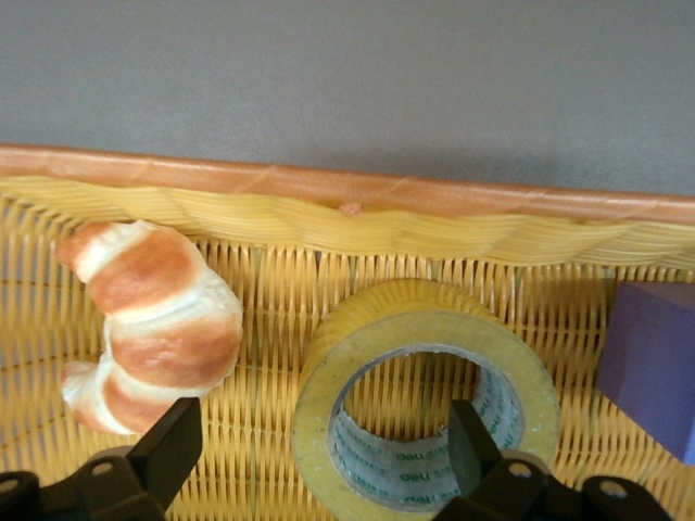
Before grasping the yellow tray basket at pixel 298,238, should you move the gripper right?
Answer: no
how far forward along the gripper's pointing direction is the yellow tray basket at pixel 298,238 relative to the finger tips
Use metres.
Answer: Close to 0.033 m.
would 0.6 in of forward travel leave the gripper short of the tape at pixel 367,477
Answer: yes
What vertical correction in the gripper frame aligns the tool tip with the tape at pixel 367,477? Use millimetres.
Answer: Move the gripper 38 mm down.
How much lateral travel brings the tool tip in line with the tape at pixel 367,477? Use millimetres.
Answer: I'd say 18 mm to the right.
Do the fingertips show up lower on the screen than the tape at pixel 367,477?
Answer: No.
